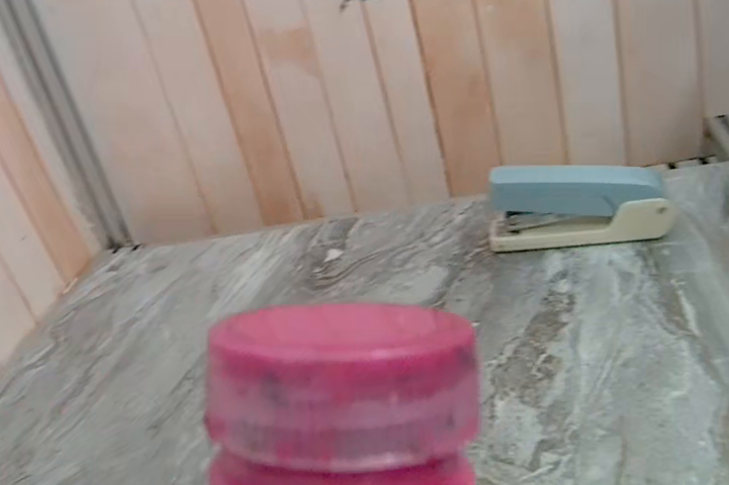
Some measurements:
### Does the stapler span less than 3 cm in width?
No.

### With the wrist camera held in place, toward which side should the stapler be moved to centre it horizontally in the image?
left

